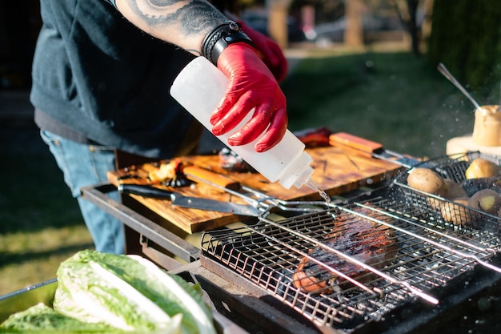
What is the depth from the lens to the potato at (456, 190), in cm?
221.7
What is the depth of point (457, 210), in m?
2.00
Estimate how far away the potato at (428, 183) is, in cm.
218.9
